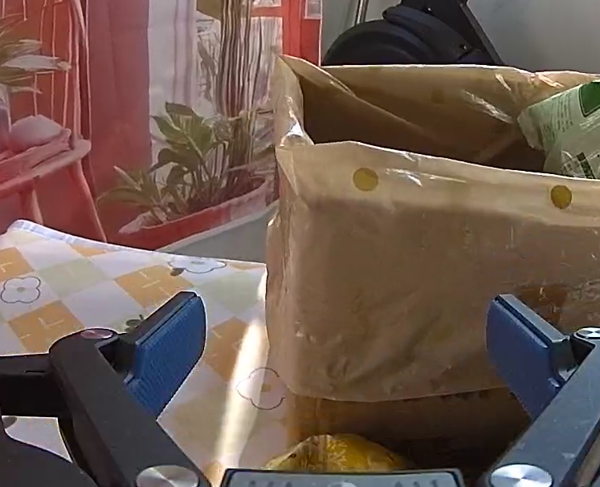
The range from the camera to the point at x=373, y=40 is 1296 mm.
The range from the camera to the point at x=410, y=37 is 1220 mm.
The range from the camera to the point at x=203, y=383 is 440 mm.
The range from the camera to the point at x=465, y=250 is 260 mm.
